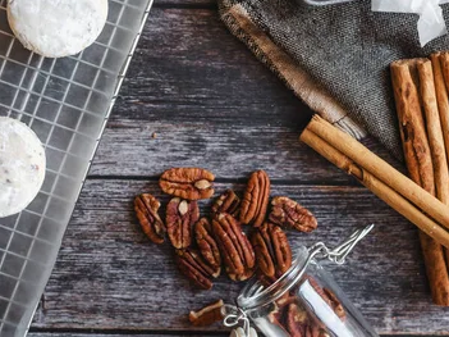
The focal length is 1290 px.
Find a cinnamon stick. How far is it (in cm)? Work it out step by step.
Pixel: (420, 169)
Edges: (402, 62), (443, 305)
Apparent size = √((443 - 402)² + (305 - 62)²) = 246 px
True size ≈ 13.4 cm
Distance from the camera = focal length · true size / apparent size = 1290 · 13.4 / 246 = 70.3 cm
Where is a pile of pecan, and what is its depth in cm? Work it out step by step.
Pixel: (223, 227)
Edges: (136, 210), (312, 230)
Apparent size = √((312 - 136)² + (230 - 210)²) = 177 px
True size ≈ 9.8 cm
Distance from the camera = focal length · true size / apparent size = 1290 · 9.8 / 177 = 71.4 cm
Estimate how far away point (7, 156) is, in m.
0.65
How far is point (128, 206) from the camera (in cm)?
71.3
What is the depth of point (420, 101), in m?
0.71
